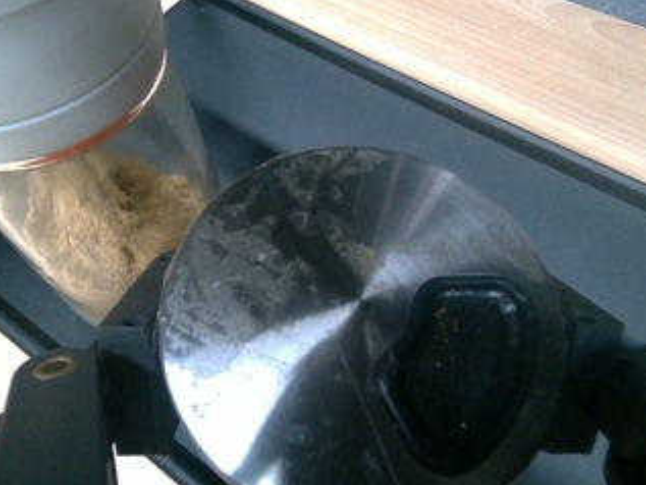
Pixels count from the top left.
Order pixel (353, 369) and pixel (194, 64) by distance to the camera: which is closest?
The nearer one is pixel (353, 369).
Quick one: depth of the metal-lidded shaker located at (351, 312)? I need it in cm. No need to be exact.
Looks like 7 cm.
How much farther than pixel (610, 253) is pixel (447, 119) from the camera? I need it in cm. No need to be exact.
By about 4 cm.
Between pixel (634, 102) and pixel (455, 312), which is nearer the lens?
That would be pixel (455, 312).
